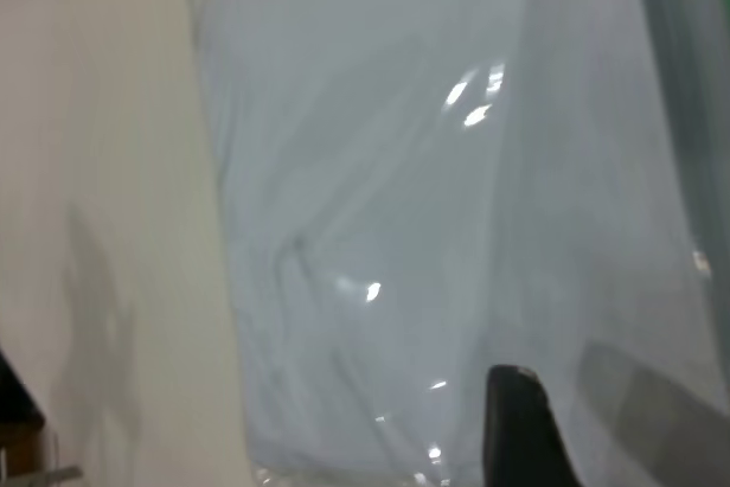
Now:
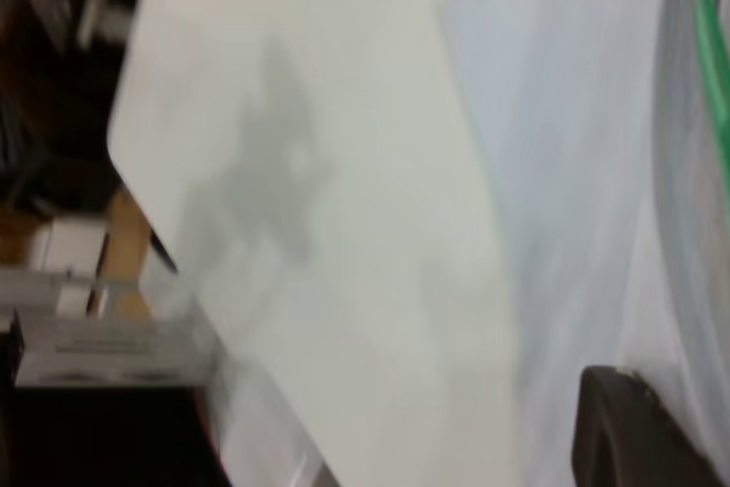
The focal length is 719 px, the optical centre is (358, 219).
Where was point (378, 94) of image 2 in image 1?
[141, 134]
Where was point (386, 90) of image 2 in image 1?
[145, 126]
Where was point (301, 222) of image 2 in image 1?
[124, 313]
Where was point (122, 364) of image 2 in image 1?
out of view
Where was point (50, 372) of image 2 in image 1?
out of view
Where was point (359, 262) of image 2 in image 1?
[179, 338]
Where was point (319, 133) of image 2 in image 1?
[110, 204]
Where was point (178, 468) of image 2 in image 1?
out of view
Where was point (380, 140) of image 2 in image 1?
[156, 185]
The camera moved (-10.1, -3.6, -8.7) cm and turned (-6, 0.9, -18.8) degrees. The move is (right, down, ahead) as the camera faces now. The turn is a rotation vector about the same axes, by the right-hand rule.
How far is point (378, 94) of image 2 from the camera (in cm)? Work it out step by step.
Match in image 1: (141, 134)
Lens distortion: small
Without the rotation = (141, 134) rotated by (6, -0.9, 18.8) degrees = (176, -13)
Parallax in x = 176 - 378 = -202 px
Pixels from centre = 176 - 358 = -182 px
Depth = (focal length * move right - pixels from centre * move ahead) / parallax = (719 * (-10.1) - (-182) * (-8.7)) / (-202) = (-7261.9 - 1583.4) / (-202) = -8845.3 / (-202) = 43.8 cm
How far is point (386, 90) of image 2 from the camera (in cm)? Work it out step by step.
Match in image 1: (145, 126)
Lens distortion: small
Without the rotation = (145, 126) rotated by (6, -0.9, 18.8) degrees = (183, -19)
Parallax in x = 183 - 386 = -203 px
Pixels from centre = 183 - 358 = -175 px
Depth = (focal length * move right - pixels from centre * move ahead) / parallax = (719 * (-10.1) - (-175) * (-8.7)) / (-203) = (-7261.9 - 1522.5) / (-203) = -8784.4 / (-203) = 43.3 cm
